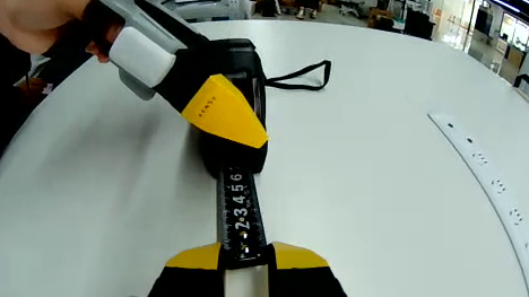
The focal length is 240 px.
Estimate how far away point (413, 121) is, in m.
0.232
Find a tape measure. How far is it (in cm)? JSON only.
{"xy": [241, 229], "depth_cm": 12.0}
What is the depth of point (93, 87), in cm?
30.5
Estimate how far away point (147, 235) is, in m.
0.134
